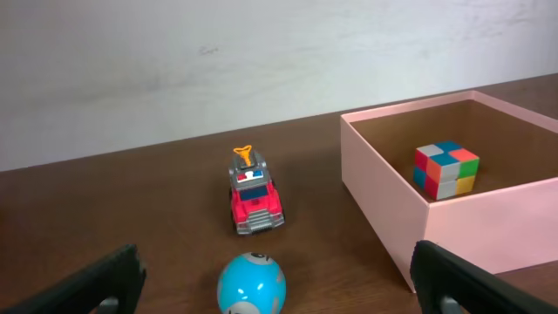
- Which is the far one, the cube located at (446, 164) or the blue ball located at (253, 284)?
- The cube
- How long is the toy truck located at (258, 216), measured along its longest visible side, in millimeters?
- Around 112 mm
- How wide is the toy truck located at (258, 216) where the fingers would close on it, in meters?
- Around 0.057 m
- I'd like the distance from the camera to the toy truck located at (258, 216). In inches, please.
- Around 12.9 in
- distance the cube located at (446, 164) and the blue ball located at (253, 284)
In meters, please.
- Around 0.257 m
